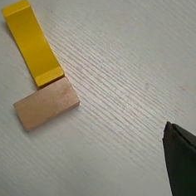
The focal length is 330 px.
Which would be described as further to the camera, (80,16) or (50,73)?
(80,16)

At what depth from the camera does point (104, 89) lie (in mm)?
295

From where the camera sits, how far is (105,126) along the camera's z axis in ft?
0.951

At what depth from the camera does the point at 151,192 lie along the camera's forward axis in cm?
28.5

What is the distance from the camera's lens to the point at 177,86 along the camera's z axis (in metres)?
0.300

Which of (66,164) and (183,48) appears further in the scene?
(183,48)

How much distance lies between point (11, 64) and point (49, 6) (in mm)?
65

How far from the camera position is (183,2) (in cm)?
31.3

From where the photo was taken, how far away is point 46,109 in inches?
10.42

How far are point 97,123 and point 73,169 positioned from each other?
1.79 inches

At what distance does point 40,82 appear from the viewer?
0.879ft

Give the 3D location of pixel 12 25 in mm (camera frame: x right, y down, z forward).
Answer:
(-74, -63, 278)

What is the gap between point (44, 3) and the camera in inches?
11.91

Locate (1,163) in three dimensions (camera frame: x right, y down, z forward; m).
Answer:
(-0.084, 0.056, 0.279)

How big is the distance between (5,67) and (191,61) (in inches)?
6.73

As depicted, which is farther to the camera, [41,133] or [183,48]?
[183,48]

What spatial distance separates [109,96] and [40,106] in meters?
0.065

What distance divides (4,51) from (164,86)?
149 mm

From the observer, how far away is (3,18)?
0.298m

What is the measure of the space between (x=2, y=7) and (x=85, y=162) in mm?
161

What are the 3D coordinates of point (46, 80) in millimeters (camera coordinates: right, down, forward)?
(-43, -15, 268)
